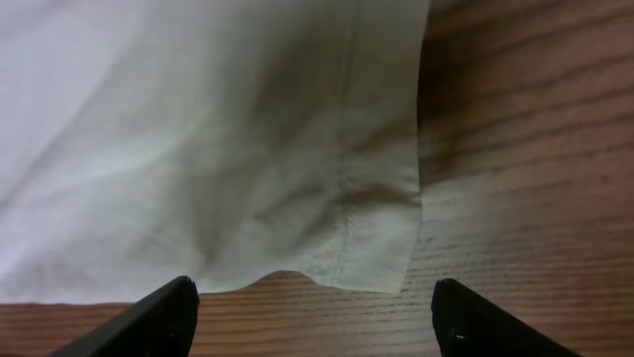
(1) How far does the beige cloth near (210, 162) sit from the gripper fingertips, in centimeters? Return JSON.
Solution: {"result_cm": 6.2}
